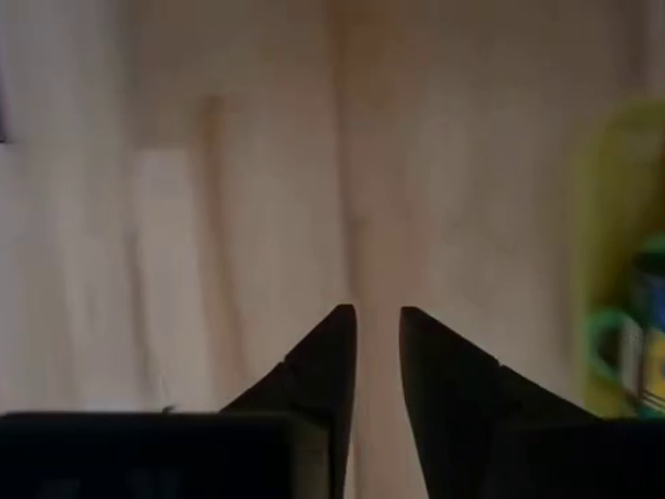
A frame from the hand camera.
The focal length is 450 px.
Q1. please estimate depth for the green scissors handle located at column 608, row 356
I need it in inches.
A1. About 7.5in

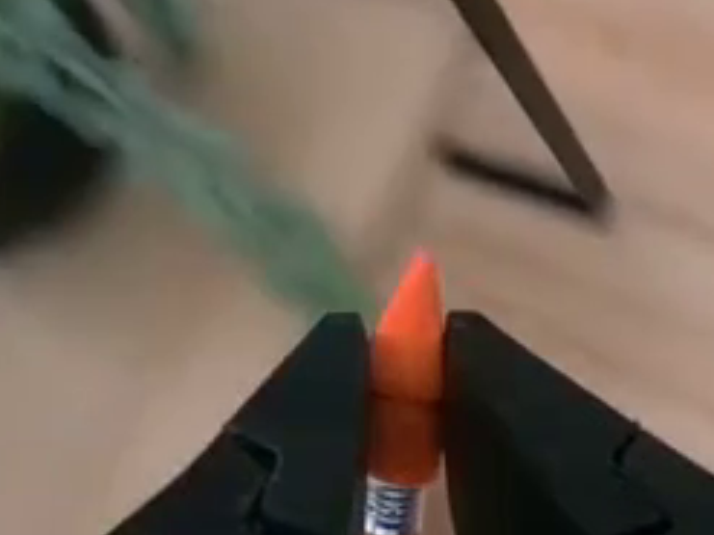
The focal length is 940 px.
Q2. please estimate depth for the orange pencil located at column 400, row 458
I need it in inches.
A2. About 3.9in

